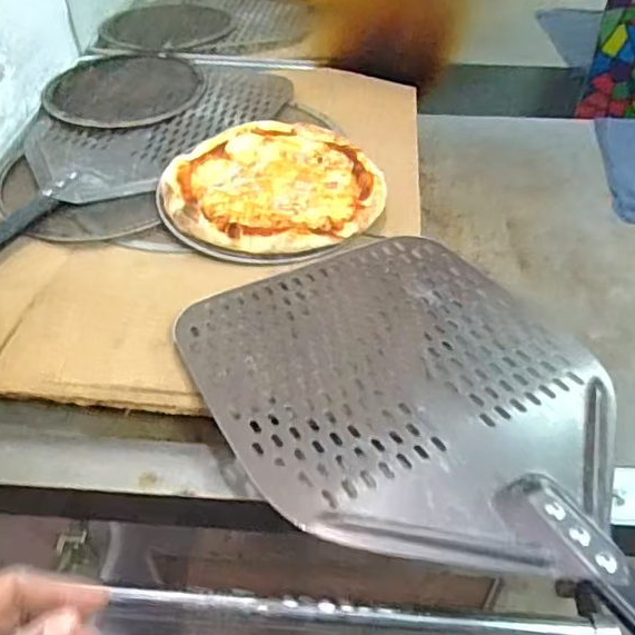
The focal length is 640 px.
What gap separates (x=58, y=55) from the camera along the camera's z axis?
90.4 centimetres

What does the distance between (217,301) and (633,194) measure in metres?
0.51

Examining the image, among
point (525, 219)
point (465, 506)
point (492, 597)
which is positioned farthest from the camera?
point (525, 219)

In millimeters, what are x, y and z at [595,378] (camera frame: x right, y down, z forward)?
(217, 48, 501)

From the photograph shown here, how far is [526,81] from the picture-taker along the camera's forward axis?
1.01 meters

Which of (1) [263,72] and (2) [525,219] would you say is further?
(1) [263,72]

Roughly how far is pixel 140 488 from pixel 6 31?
609 millimetres

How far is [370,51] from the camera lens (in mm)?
938

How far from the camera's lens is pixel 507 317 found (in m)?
0.57

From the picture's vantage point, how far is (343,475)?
436mm

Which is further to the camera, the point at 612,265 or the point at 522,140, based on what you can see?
the point at 522,140

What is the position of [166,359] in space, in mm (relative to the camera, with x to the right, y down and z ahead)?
(-128, 36, 544)

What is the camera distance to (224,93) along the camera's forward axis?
0.87m

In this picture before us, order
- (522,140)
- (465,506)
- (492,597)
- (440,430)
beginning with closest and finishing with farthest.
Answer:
(465,506) → (440,430) → (492,597) → (522,140)

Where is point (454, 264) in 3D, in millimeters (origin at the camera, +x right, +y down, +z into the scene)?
(134, -52, 632)

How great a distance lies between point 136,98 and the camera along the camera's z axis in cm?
87.2

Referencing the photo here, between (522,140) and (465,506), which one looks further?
(522,140)

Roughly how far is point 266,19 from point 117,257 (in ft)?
1.87

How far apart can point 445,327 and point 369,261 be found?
0.380 ft

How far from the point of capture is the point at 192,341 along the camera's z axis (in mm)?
549

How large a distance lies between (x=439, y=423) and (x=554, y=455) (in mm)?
80

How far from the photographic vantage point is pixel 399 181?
2.538ft

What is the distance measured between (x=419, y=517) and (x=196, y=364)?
0.734ft
